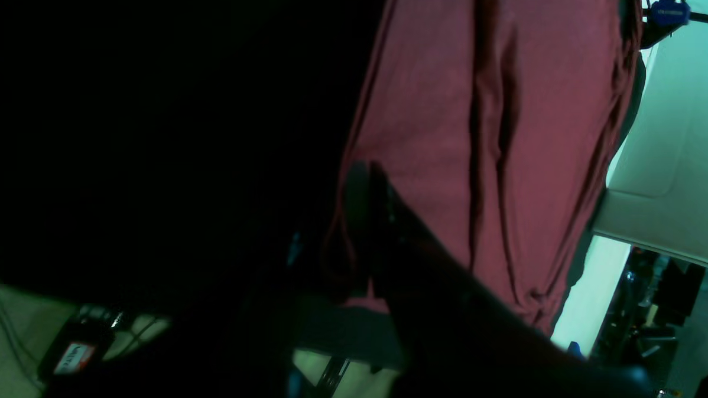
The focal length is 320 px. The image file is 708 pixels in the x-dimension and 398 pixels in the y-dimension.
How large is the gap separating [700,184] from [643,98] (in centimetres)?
24.4

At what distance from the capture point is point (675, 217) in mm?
655

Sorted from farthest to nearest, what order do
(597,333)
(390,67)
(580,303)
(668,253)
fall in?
(597,333)
(580,303)
(668,253)
(390,67)

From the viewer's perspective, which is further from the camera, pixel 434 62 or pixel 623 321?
pixel 623 321

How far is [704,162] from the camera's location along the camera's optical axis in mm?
658

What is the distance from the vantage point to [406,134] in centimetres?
18.5

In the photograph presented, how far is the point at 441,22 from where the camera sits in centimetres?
18.3

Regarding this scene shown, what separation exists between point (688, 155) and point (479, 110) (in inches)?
30.47

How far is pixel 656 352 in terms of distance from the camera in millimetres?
1579

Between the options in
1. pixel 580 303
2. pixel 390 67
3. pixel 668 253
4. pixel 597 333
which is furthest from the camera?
pixel 597 333

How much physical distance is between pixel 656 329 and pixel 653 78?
1.461m

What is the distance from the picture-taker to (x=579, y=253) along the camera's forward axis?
0.706 m

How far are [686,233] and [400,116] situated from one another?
79.0cm

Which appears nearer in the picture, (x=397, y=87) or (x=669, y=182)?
(x=397, y=87)

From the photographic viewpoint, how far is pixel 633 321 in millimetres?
1539

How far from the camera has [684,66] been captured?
736 millimetres

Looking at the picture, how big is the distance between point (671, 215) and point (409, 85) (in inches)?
31.29

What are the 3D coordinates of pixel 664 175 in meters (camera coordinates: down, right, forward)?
(-0.052, 0.670, 0.691)

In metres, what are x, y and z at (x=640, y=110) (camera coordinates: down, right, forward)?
(-0.211, 0.682, 0.762)

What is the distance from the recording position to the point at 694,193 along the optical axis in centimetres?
64.8

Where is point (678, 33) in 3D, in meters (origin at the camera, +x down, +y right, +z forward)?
(-0.400, 0.786, 0.767)

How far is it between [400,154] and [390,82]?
0.040 m

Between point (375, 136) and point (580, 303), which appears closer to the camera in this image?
point (375, 136)
